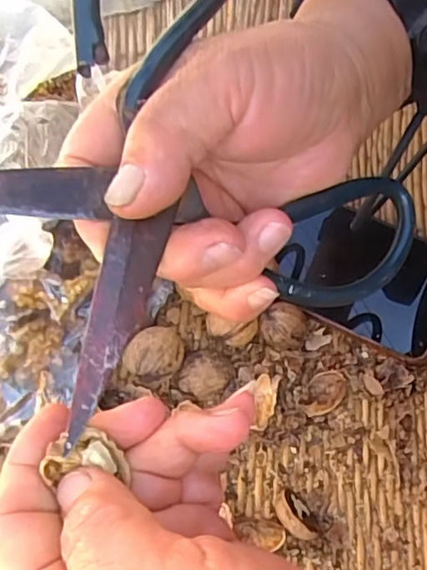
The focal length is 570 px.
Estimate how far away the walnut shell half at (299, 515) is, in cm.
31.6
